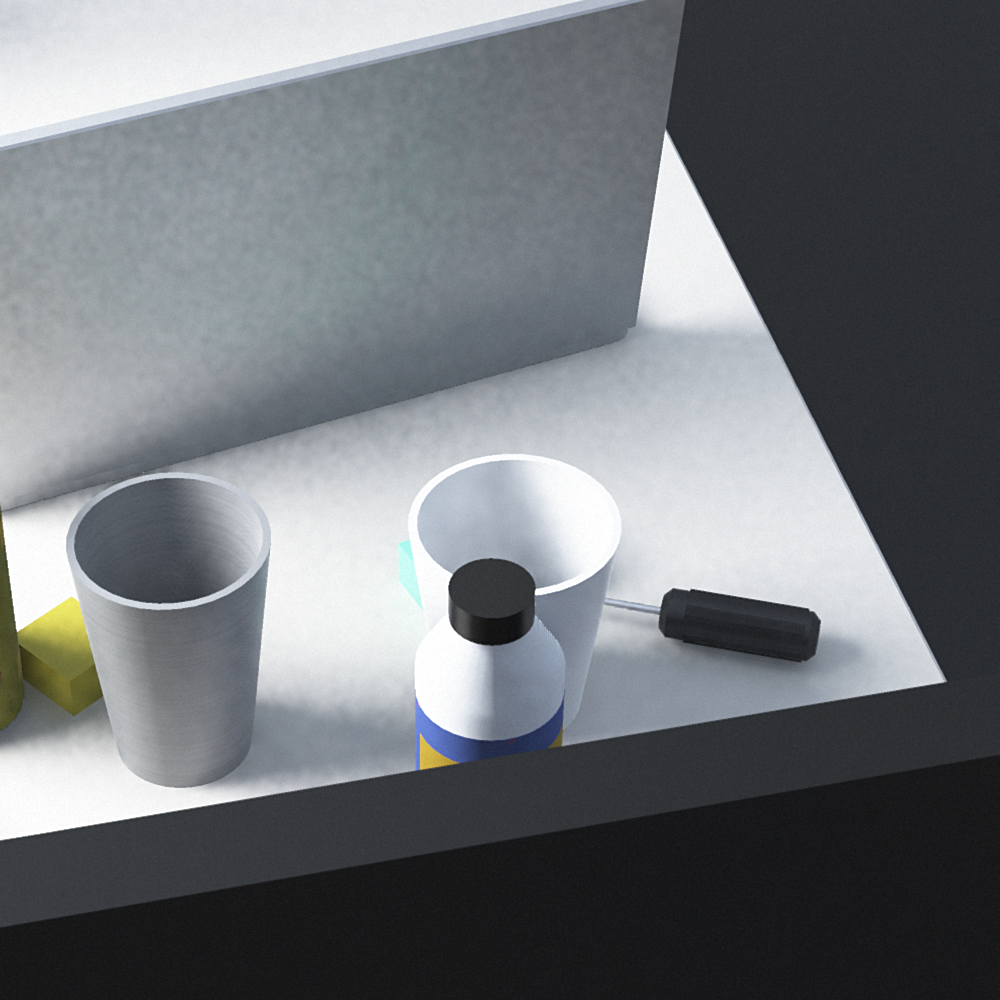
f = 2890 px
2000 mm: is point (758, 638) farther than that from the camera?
No

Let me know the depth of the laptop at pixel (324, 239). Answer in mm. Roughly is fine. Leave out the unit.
1150

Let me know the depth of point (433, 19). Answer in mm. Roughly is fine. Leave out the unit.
1478

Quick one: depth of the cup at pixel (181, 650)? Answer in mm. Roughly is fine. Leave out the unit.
1016

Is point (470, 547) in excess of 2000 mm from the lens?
No

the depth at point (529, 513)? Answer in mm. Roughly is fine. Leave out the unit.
1095

